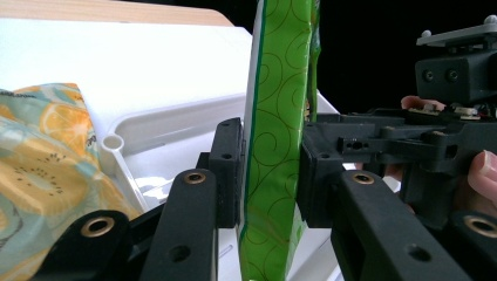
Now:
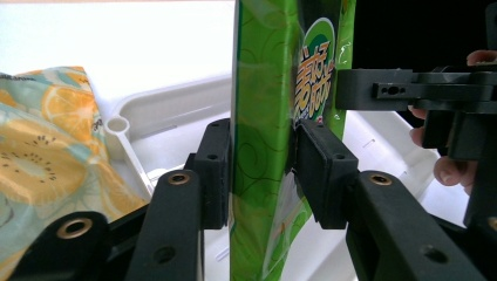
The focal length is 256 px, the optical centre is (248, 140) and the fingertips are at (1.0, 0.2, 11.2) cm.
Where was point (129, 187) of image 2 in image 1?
[126, 201]
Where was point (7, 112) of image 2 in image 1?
[24, 132]
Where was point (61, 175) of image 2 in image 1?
[66, 188]
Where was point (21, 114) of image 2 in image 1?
[34, 132]
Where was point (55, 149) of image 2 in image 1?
[63, 165]
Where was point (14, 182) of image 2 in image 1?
[28, 194]
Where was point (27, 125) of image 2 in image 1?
[42, 144]
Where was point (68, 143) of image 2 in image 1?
[76, 160]
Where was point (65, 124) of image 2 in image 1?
[60, 139]
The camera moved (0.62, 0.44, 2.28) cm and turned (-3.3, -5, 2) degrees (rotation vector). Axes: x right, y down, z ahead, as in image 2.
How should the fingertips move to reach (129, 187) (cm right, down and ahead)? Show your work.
Match in image 1: (126, 201)
Lens distortion: small
With the camera's turn undone = (126, 201) rotated by (3.3, 5, -2) degrees = (155, 187)
Disparity in x = 155 - 129 = 26 px
Pixels from centre = 155 - 248 = -93 px
Depth = (focal length * move right - pixels from centre * move ahead) / disparity = (256 * 0.62 - (-93) * 2.28) / 26 = (158.72 - (-212.04)) / 26 = 370.76 / 26 = 14.3 cm
Right of the camera = (x - centre x) * depth / focal length = (129 - 248) * 14.3 / 256 = -6.6 cm
Down from the camera = (y - centre y) * depth / focal length = (187 - 140) * 14.3 / 256 = 2.6 cm
From the fingertips = (right, down, depth) - fingertips = (-6.6, 2.6, 14.3) - (1.0, 0.2, 11.2) = (-7.6, 2.4, 3.1) cm
Between the fingers? no
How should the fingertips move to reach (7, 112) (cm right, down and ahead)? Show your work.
Match in image 1: (24, 132)
Lens distortion: small
With the camera's turn undone = (24, 132) rotated by (3.3, 5, -2) degrees = (60, 125)
Disparity in x = 60 - 7 = 53 px
Pixels from centre = 60 - 248 = -188 px
Depth = (focal length * move right - pixels from centre * move ahead) / disparity = (256 * 0.62 - (-188) * 2.28) / 53 = (158.72 - (-428.64)) / 53 = 587.36 / 53 = 11.1 cm
Right of the camera ≈ -10.6 cm
Down from the camera ≈ -1.2 cm
From the fingertips = (right, down, depth) - fingertips = (-10.6, -1.2, 11.1) - (1.0, 0.2, 11.2) = (-11.6, -1.4, -0.1) cm
Between the fingers? no
